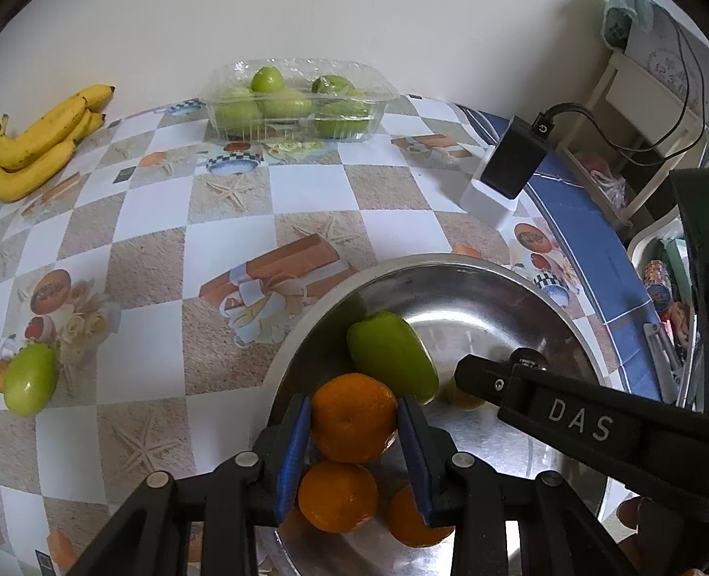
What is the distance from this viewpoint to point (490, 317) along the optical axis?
0.648ft

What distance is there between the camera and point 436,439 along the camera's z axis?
3.28 inches

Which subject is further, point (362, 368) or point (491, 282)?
point (491, 282)

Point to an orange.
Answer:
(354, 417)

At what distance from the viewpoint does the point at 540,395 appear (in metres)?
0.068

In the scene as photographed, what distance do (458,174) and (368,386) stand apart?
26.3cm

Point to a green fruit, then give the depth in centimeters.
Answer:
(390,360), 14.6 centimeters

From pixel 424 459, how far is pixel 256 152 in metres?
0.276

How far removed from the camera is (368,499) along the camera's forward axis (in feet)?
0.361

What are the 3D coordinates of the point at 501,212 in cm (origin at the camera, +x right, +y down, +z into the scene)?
(13.2, -7.1, 24.6)

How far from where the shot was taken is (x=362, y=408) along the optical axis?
111 millimetres

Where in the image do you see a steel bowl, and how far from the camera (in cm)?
(444,262), 18.1 cm

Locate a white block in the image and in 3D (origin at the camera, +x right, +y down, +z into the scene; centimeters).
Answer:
(490, 202), at (12.1, -7.9, 24.5)

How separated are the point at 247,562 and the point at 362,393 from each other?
82mm

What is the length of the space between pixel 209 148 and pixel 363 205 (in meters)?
0.165

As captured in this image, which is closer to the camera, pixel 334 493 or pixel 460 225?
pixel 334 493

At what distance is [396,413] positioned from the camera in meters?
0.113

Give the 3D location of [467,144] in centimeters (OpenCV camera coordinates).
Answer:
(14.4, -18.8, 34.1)

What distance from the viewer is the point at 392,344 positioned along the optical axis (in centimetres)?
14.8

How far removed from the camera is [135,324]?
0.156 metres

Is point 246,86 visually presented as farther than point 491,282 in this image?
Yes
